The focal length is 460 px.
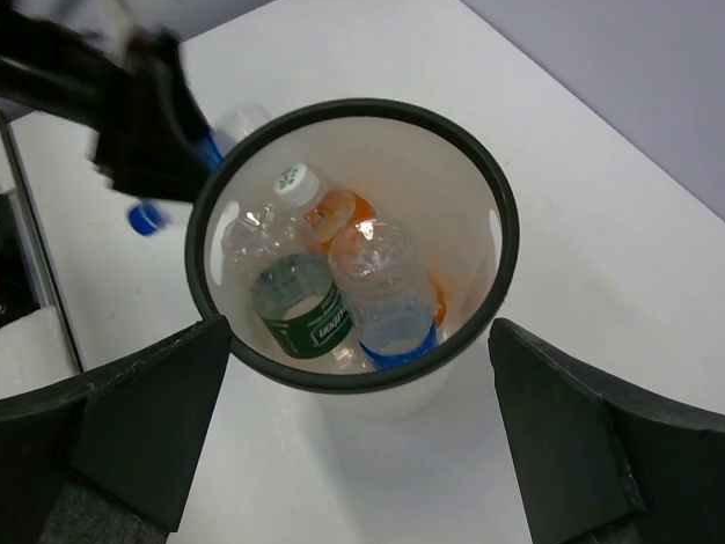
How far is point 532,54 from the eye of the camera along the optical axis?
2.085ft

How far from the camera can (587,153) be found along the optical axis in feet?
1.835

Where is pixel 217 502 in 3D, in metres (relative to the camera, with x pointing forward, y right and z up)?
(0.433, -0.138, -0.220)

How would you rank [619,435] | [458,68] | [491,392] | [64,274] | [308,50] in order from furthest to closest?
[308,50] > [458,68] > [64,274] > [491,392] > [619,435]

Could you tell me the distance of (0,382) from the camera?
0.506 m

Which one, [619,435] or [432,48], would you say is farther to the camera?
[432,48]

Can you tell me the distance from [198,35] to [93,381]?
0.846 metres

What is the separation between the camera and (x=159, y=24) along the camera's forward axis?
2.435ft

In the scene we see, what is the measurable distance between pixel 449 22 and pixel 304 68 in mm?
237

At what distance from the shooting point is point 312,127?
315 millimetres

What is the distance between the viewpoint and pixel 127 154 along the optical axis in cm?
32.4

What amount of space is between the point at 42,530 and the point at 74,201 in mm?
653

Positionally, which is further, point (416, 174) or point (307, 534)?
point (307, 534)

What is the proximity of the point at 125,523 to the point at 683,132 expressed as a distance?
1.985ft

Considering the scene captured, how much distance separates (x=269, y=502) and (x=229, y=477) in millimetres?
47

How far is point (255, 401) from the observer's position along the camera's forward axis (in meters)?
0.472

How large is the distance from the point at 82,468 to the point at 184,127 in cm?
34.9

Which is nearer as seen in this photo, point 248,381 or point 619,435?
point 619,435

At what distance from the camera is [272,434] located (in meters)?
0.455

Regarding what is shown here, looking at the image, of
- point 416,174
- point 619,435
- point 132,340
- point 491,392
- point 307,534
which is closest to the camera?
point 619,435

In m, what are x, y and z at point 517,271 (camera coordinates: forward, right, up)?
(0.502, 0.173, 0.001)

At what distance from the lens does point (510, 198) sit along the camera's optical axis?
0.858 ft

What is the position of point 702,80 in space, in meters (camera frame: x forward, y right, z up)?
(0.447, 0.346, 0.195)
